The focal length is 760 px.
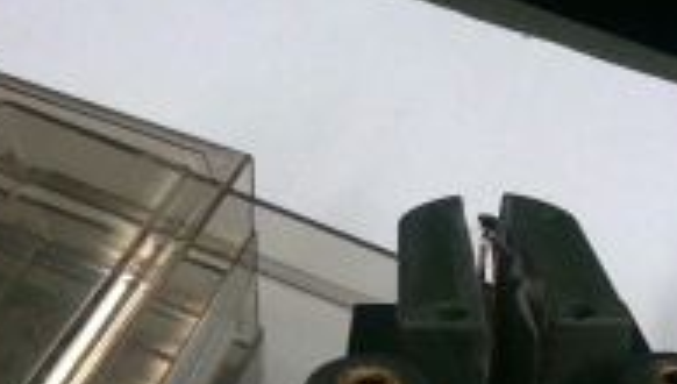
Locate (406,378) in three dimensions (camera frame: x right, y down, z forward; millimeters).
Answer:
(7, 18, 71)

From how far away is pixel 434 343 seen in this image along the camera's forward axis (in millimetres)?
77

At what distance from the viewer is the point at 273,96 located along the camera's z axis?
34.8 centimetres

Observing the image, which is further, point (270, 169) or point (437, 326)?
point (270, 169)

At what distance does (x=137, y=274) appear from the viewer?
16.2 cm

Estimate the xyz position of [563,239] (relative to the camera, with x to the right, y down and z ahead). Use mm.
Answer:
(28, 6, 92)

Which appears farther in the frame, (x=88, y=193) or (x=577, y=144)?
(x=577, y=144)

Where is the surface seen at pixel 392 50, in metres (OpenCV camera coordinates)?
(0.027, -0.069, 0.375)

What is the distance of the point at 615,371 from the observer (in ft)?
0.234

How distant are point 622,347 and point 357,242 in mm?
105

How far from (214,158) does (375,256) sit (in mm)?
43

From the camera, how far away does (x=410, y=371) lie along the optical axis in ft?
0.237

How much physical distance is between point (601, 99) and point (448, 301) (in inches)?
12.19

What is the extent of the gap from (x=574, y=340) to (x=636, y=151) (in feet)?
0.960

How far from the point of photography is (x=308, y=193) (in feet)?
1.025

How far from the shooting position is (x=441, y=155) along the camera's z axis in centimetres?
33.2

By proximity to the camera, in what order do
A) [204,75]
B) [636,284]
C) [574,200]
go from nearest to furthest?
[636,284]
[574,200]
[204,75]

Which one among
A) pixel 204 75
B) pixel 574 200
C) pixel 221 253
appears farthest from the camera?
pixel 204 75

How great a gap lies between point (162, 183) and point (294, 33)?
0.213m

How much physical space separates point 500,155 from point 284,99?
0.100m

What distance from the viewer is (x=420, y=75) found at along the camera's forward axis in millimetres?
365

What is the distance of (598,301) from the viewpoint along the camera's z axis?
0.077 meters
